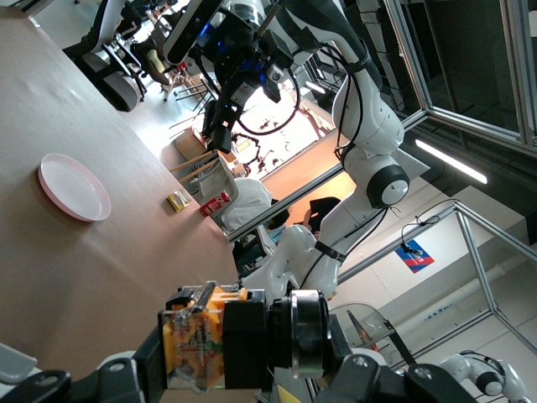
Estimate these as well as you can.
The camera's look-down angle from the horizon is 5 deg.
